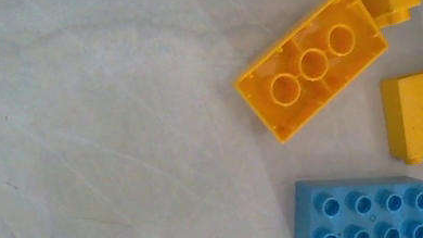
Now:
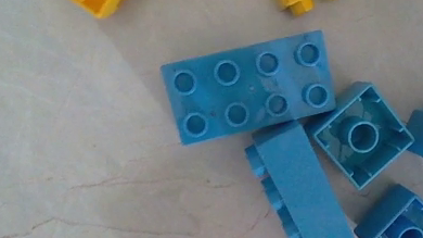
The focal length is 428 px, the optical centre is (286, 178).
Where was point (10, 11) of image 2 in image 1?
[185, 111]
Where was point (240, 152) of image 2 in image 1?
out of view
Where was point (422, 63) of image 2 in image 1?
out of view
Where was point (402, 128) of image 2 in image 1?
out of view
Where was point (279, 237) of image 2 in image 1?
out of view
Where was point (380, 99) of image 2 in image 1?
out of view
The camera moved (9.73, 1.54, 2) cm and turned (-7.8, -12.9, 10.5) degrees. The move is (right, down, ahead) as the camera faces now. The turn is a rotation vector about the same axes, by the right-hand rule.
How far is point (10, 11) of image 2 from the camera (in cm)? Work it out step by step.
Match in image 1: (185, 111)
Lens distortion: too large to triangulate
Estimated depth ≈ 16.2 cm
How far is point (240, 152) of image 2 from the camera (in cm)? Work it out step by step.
Match in image 1: out of view, so can't triangulate
Estimated depth ≈ 19.0 cm
